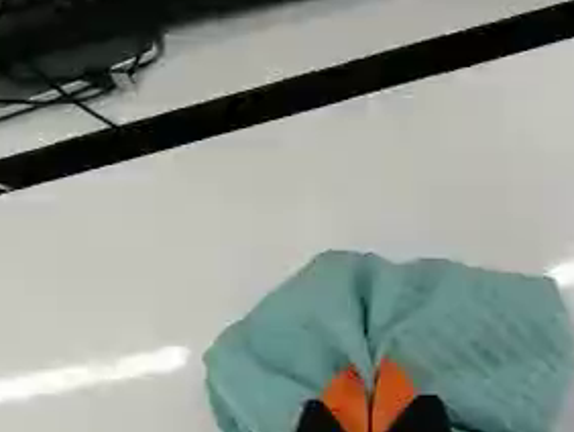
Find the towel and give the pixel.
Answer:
[481, 327]

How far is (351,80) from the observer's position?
352 mm

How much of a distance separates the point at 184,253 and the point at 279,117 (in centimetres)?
12.1

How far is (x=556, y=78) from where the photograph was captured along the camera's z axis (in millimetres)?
302

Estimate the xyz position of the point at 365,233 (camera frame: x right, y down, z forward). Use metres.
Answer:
(0.046, 0.011, 0.287)

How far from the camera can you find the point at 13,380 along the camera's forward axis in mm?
306

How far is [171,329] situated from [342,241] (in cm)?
11.2

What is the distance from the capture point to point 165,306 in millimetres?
301

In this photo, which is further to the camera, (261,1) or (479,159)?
(261,1)

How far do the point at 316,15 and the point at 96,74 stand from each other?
6.29 inches

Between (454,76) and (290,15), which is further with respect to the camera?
(290,15)

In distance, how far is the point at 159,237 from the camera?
1.076ft

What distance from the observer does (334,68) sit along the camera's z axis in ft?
1.15

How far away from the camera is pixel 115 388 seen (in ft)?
0.93

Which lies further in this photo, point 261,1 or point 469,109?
point 261,1

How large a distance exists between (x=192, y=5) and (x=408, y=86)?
0.17m

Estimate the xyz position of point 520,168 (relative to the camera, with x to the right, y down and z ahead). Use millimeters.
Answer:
(137, -29, 278)

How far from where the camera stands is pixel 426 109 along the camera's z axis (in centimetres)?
31.8
